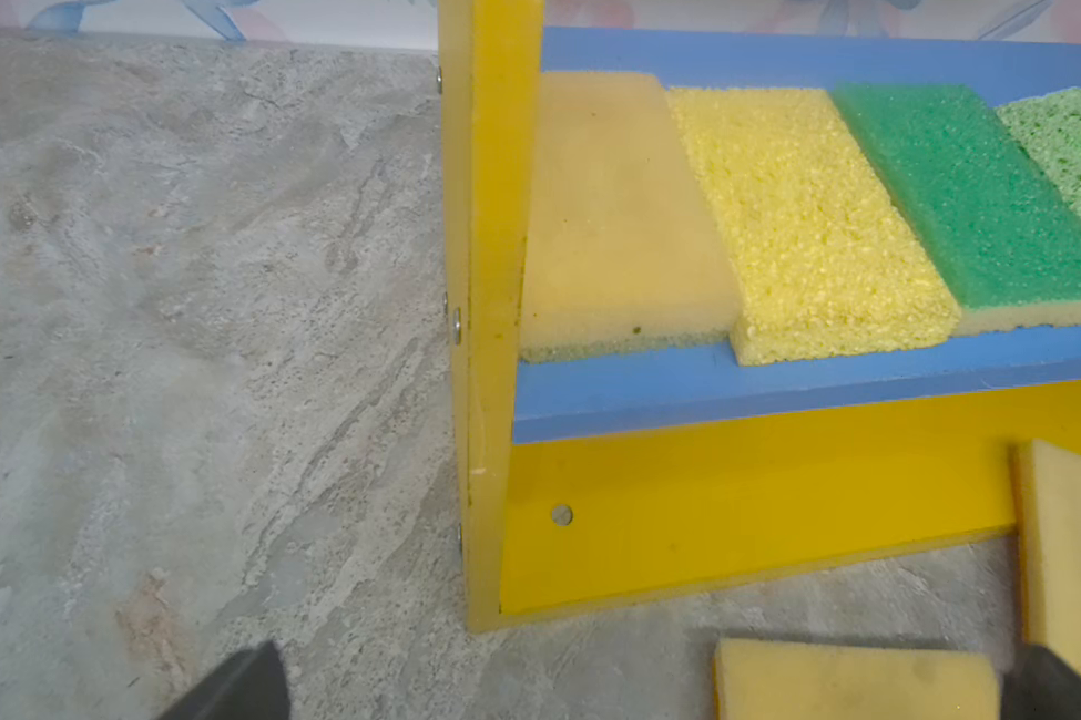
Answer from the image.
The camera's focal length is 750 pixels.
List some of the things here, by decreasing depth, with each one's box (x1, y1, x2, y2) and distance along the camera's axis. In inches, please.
- yellow sponge: [671, 90, 961, 366], 9.7 in
- yellow sponge: [521, 72, 741, 361], 9.0 in

